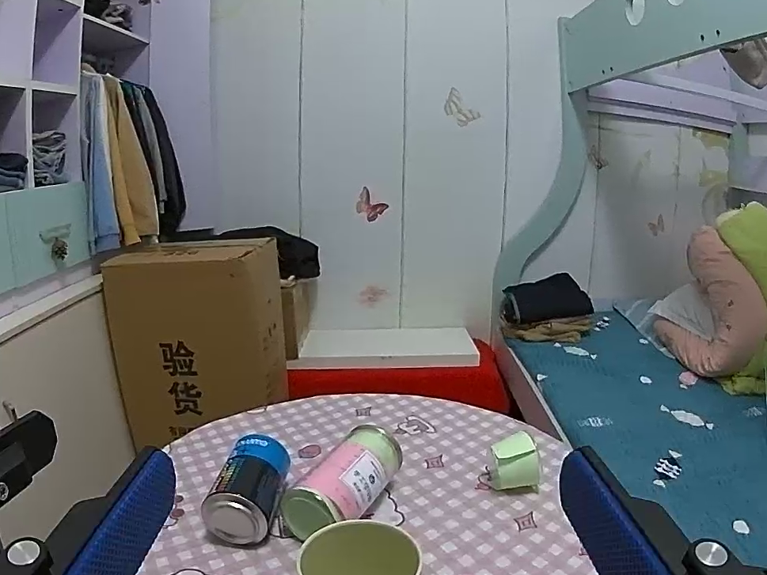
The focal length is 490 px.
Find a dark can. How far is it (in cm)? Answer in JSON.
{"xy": [241, 505], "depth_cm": 40.7}
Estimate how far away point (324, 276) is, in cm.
195.7
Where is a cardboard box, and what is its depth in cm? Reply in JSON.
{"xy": [298, 291], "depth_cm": 172.7}
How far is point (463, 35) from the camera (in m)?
1.66
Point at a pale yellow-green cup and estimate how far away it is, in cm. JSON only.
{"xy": [359, 569], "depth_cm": 32.1}
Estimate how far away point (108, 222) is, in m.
1.30
